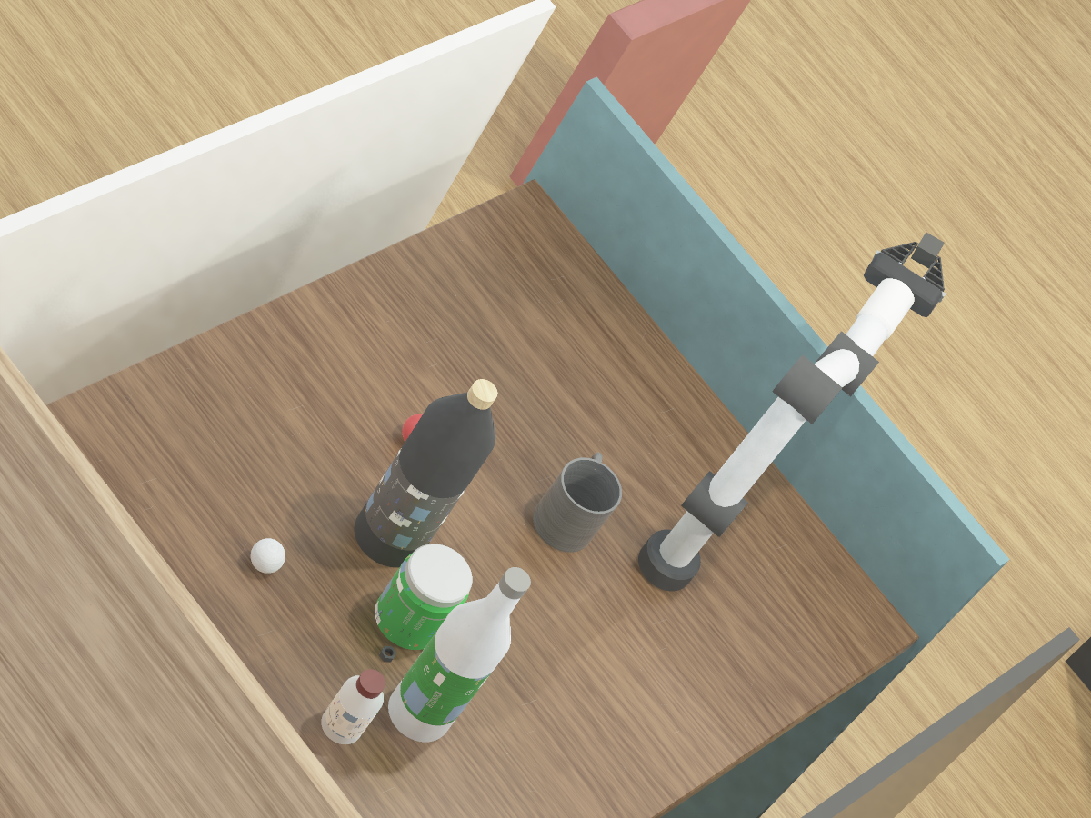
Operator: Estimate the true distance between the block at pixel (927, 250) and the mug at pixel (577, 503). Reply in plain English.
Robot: Straight line: 2 feet.
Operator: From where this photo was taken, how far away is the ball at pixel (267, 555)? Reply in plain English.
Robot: It's 11 feet away.
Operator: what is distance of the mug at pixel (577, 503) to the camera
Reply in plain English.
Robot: It's about 12 feet away.
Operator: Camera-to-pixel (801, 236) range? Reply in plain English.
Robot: Depth: 18 feet.
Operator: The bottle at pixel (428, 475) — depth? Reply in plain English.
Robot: Its depth is about 11 feet.
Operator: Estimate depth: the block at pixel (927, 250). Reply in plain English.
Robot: Roughly 12 feet.
